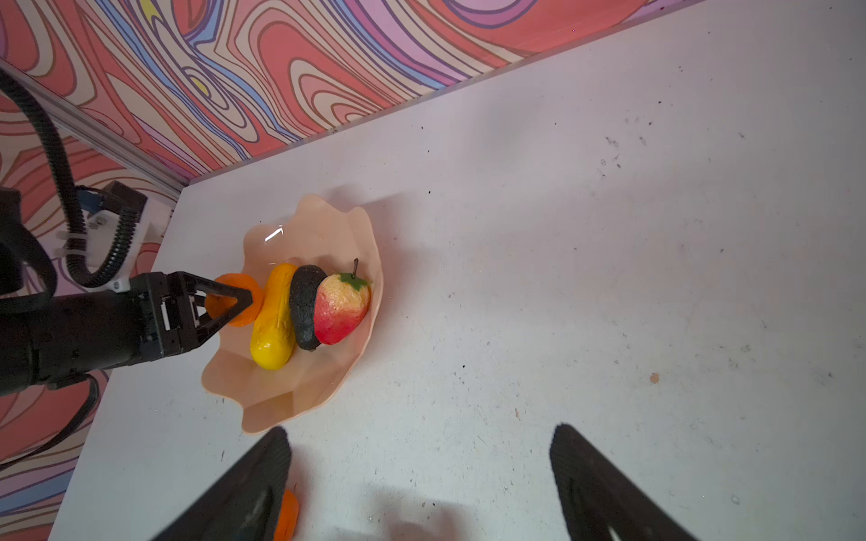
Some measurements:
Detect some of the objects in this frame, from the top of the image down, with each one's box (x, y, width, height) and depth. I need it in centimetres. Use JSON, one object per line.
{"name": "orange bowl", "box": [202, 195, 181, 239], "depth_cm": 40.5}
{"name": "yellow squash", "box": [250, 263, 47, 107], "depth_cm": 34.5}
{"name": "black avocado", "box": [289, 265, 38, 86], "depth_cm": 35.5}

